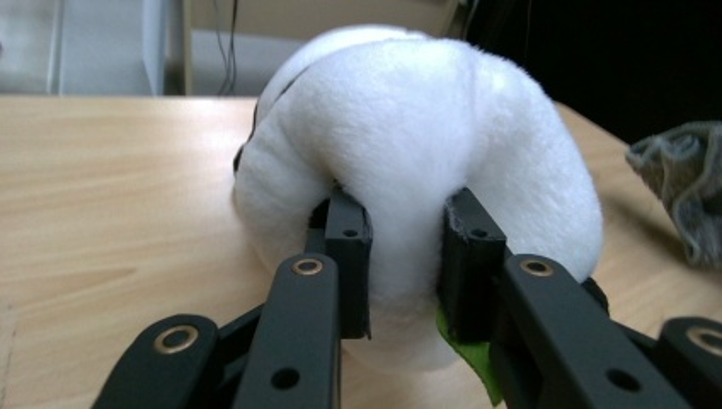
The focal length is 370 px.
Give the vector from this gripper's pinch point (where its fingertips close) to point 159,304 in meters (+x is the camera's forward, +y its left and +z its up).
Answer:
(0.075, 0.112, -0.048)

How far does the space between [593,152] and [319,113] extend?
21.52 inches

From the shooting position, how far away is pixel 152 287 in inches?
7.58

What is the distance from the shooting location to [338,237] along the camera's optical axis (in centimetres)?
7.8

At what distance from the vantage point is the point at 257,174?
0.358ft

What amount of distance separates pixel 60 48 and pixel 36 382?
1989mm

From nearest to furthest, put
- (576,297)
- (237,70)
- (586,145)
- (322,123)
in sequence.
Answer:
(576,297) < (322,123) < (586,145) < (237,70)

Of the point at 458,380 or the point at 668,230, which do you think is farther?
the point at 668,230

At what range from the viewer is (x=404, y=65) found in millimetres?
92

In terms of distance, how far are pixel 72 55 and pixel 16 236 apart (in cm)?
185.3

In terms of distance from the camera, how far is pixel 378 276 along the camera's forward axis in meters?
0.096

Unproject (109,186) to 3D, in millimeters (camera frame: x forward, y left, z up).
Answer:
(236, 162, 12)

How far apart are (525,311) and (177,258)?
0.651 ft

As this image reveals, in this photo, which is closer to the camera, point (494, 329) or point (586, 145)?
point (494, 329)

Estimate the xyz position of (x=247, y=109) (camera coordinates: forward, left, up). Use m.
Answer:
(0.354, 0.109, 0.091)

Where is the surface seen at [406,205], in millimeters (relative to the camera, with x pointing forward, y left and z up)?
(92, -11, 0)

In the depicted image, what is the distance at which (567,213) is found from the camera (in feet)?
0.323

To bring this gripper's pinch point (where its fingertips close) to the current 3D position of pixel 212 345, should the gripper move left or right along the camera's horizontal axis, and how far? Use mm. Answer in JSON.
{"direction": "left", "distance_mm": 33}

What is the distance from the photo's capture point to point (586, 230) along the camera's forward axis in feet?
0.325

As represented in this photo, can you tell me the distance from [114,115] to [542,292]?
33.5 centimetres

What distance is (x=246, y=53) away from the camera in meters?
1.505

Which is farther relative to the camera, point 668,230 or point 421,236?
point 668,230

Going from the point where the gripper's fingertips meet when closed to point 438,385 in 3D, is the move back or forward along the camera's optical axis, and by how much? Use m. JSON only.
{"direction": "forward", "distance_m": 0.082}

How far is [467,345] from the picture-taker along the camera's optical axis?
85mm

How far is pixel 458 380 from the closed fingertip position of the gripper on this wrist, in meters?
0.135

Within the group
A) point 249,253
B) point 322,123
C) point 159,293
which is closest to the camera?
point 322,123

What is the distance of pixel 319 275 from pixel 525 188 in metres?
0.063
